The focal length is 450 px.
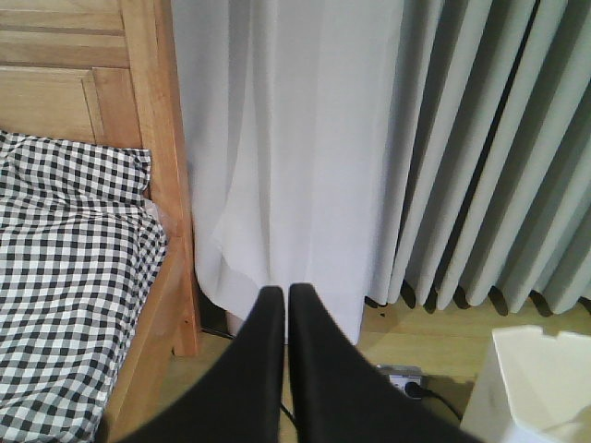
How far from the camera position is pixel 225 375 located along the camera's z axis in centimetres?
7.6

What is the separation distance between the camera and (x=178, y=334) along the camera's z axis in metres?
1.129

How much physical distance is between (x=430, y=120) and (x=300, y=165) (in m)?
0.328

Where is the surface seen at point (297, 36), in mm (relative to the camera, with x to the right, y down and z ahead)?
(21, -295, 817)

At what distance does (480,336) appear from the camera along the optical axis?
51.14 inches

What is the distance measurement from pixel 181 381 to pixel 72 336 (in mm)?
603

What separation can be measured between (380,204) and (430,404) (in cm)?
49.8

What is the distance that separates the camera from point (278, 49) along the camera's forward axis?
0.807 m

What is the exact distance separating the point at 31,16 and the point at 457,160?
913mm

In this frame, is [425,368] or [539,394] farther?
[425,368]

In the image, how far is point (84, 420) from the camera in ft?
1.740

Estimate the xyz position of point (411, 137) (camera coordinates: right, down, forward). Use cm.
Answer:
(27.8, -14.4, 101.8)

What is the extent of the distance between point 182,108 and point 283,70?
0.226 m

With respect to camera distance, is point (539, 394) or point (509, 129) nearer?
point (539, 394)

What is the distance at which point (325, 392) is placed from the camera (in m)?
0.071

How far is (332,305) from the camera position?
3.643ft

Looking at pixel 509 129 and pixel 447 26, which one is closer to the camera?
pixel 447 26

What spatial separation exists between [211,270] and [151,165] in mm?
294

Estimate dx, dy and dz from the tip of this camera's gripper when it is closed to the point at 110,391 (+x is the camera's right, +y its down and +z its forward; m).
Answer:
(-0.232, 0.221, 0.486)

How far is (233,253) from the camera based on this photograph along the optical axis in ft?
3.363

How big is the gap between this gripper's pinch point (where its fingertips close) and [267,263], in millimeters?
915

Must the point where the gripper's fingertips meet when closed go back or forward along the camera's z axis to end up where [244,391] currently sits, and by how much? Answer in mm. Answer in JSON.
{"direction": "back", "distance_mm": 49}

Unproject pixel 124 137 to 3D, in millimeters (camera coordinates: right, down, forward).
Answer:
(-298, -119, 846)

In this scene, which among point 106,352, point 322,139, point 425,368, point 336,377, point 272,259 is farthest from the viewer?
point 425,368

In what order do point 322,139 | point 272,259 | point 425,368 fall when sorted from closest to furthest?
1. point 322,139
2. point 272,259
3. point 425,368

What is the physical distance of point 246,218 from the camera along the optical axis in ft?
3.278

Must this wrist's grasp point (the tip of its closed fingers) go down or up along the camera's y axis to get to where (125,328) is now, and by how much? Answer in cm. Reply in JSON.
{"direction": "down", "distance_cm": 14.9}
